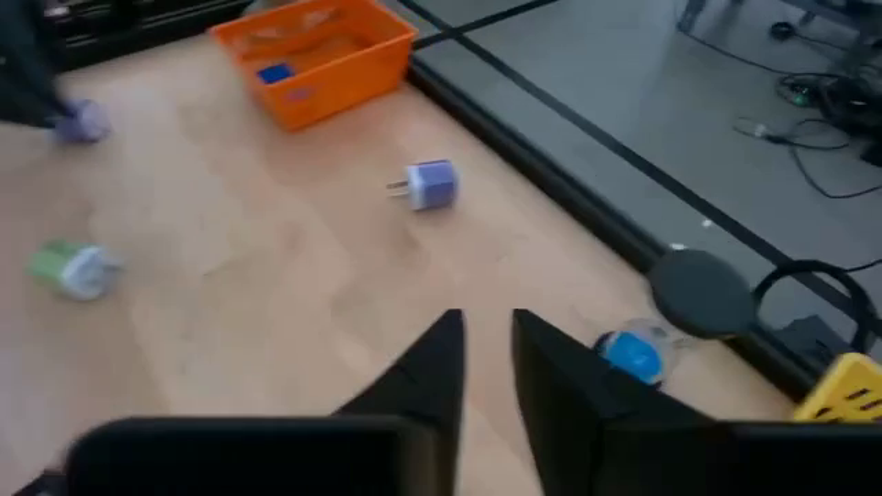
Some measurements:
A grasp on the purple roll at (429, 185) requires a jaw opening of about 35 mm.
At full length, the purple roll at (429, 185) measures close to 55 mm.
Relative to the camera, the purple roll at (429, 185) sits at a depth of 329 mm.
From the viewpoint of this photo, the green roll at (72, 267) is 269 mm away.
